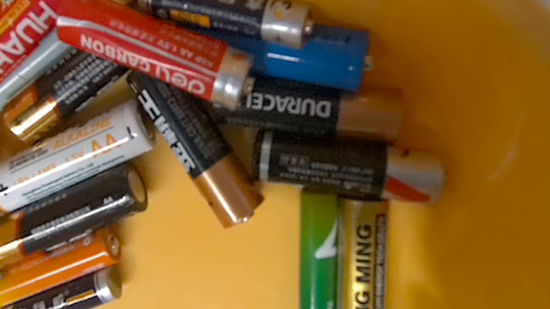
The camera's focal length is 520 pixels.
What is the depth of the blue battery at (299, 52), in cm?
12.6
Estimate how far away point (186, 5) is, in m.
0.13
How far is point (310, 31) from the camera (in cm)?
12.4
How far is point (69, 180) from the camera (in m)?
0.15
